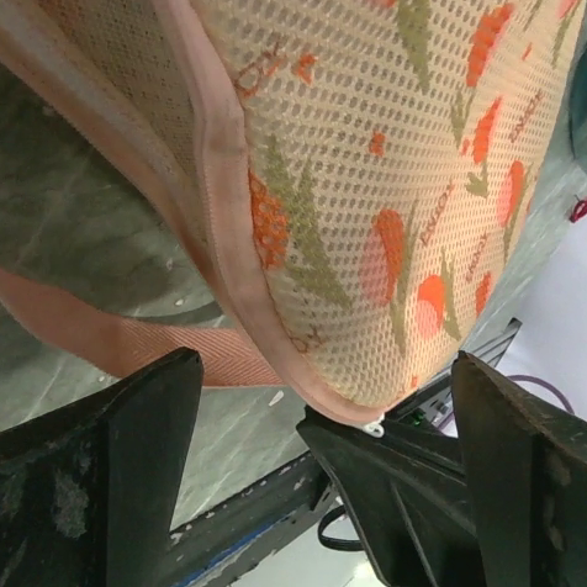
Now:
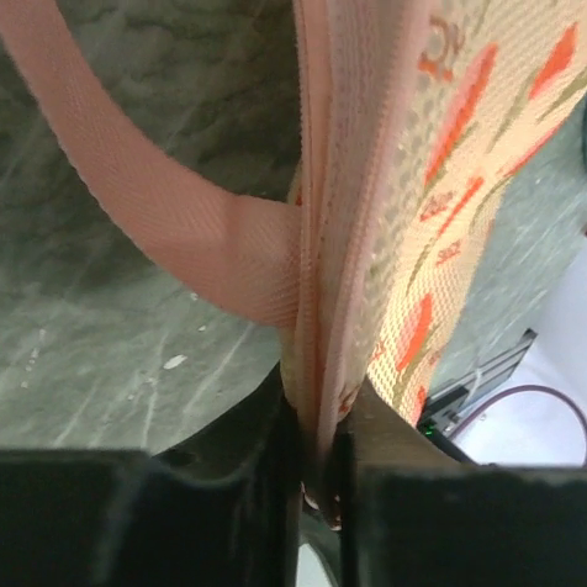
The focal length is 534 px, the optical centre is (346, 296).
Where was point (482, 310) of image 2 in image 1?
hidden
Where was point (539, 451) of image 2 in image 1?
hidden
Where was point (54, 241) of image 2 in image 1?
[5, 191]
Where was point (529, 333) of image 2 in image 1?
[514, 322]
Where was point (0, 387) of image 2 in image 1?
out of view
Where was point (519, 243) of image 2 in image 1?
hidden
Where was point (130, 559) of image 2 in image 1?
on the gripper
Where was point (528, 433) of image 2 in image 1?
hidden
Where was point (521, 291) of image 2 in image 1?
[506, 277]
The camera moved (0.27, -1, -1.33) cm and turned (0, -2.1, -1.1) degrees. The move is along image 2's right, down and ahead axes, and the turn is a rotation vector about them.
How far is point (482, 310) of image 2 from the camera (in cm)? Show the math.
In image 1: hidden, so can't triangulate
Depth by eye ≈ 43.6 cm
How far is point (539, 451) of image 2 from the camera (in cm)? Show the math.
In image 1: hidden, so can't triangulate
Depth by eye ≈ 70.5 cm
